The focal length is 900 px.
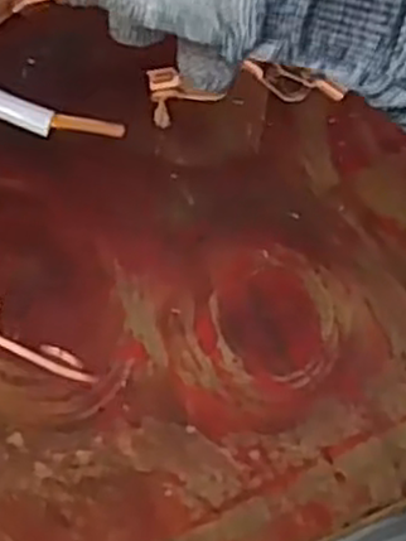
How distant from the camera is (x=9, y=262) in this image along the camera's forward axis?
28.7cm

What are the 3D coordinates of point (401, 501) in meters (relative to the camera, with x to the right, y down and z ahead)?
(0.060, 0.069, 0.271)

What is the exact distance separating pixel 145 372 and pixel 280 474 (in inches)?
2.02

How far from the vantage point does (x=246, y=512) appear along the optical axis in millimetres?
277

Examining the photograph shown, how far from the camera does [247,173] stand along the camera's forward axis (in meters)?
0.276

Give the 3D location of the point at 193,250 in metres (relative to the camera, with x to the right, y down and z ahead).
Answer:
(-0.003, -0.006, 0.278)

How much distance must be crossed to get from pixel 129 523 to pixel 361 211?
0.118 m

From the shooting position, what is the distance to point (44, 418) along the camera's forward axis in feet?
0.934

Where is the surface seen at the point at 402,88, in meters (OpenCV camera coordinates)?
(0.035, -0.032, 0.152)

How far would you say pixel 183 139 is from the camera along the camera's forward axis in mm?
279

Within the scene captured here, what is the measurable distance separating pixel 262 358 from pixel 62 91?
0.343ft

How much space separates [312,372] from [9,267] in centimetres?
9.9

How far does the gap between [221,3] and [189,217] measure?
13.6 cm

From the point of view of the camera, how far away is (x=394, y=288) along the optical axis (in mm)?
272

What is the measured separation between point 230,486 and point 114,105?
12.2cm

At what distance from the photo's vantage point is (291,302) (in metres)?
0.275

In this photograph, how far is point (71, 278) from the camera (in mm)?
282

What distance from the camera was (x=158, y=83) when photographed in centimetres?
27.9
